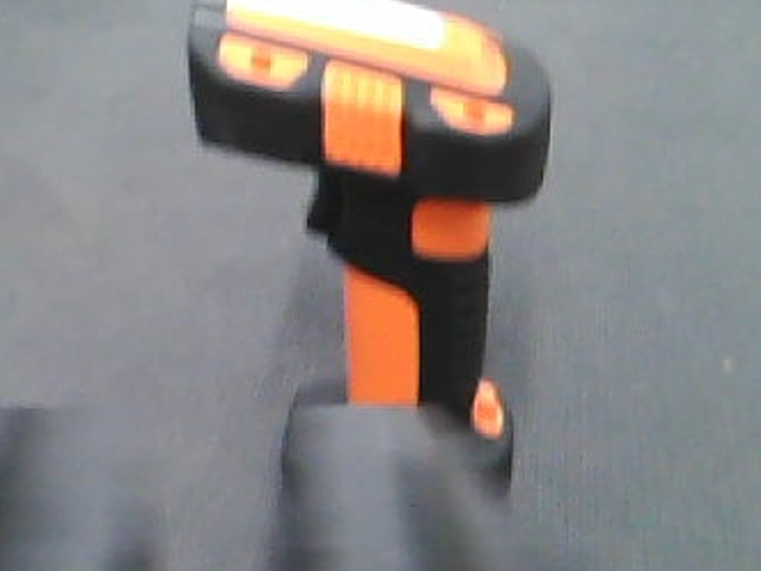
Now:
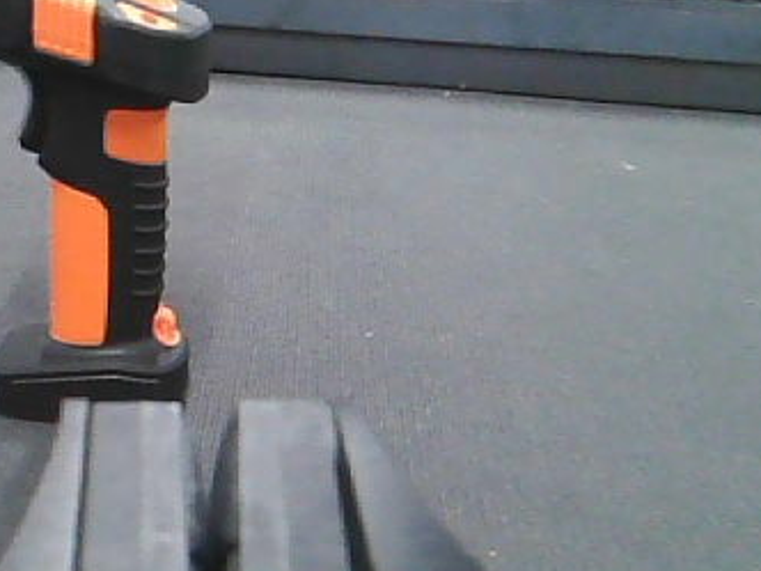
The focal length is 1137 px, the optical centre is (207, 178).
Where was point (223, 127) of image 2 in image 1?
[509, 9]
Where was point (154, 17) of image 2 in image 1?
[477, 105]
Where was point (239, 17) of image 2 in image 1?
out of view
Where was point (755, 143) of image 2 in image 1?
out of view
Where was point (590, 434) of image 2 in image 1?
out of view
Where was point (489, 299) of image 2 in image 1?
out of view
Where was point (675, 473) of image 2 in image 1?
out of view
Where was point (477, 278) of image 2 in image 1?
out of view
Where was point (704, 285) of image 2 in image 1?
out of view
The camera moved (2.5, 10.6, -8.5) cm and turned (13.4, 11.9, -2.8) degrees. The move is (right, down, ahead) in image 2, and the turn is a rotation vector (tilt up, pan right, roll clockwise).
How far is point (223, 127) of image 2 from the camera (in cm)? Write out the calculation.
Match in image 1: (509, 9)
Lens distortion: small
Corrected for the turn = (509, 9) rotated by (-13.4, -11.9, 2.8) degrees = (265, 287)
Parallax in y = 287 − 127 = 160 px
Pixels from centre = 287 − 178 = 109 px
Depth = (focal length × move down − pixels from centre × move ahead) ÷ parallax = (1137 × 10.6 − 109 × (-8.5)) ÷ 160 = (12052.2 − (-926.5)) ÷ 160 = 12978.7 ÷ 160 = 81.1 cm
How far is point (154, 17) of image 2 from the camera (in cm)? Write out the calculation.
Match in image 1: (477, 105)
Lens distortion: small
Corrected for the turn = (477, 105) rotated by (-13.4, -11.9, 2.8) degrees = (234, 380)
Parallax in y = 380 − 17 = 363 px
Pixels from centre = 380 − 178 = 202 px
Depth = (focal length × move down − pixels from centre × move ahead) ÷ parallax = (1137 × 10.6 − 202 × (-8.5)) ÷ 363 = (12052.2 − (-1717)) ÷ 363 = 13769.2 ÷ 363 = 37.9 cm
